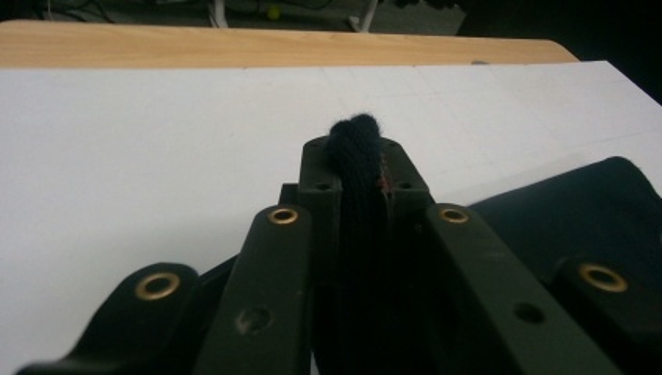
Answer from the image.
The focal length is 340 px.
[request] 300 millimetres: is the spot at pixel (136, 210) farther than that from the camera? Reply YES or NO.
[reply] NO
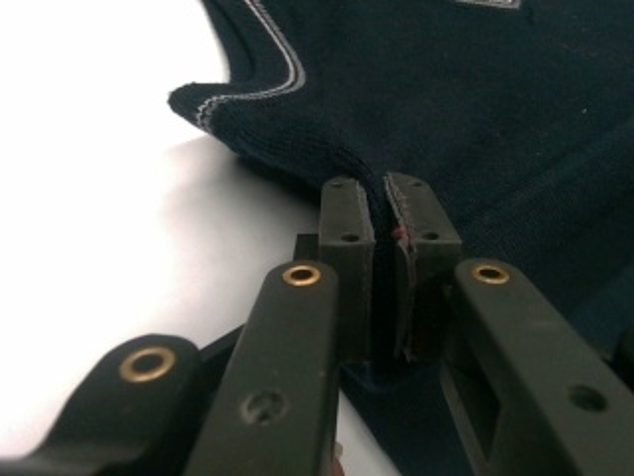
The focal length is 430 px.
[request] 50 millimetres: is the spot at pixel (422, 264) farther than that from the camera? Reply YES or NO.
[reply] YES
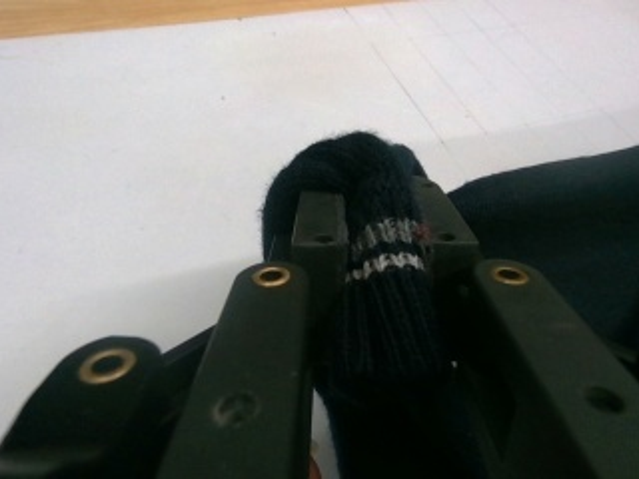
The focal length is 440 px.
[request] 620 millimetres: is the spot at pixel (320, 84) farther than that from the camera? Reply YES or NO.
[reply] NO
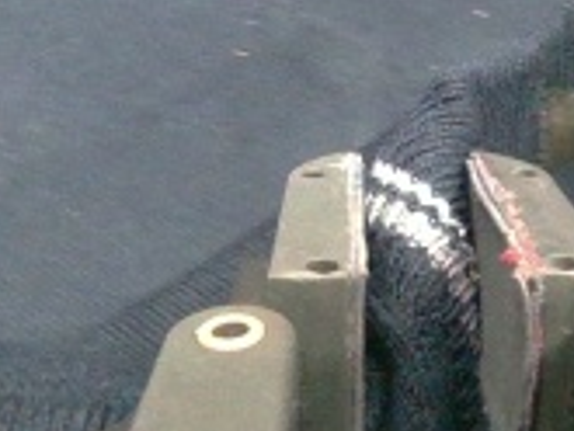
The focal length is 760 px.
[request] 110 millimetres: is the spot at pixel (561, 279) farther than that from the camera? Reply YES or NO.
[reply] NO
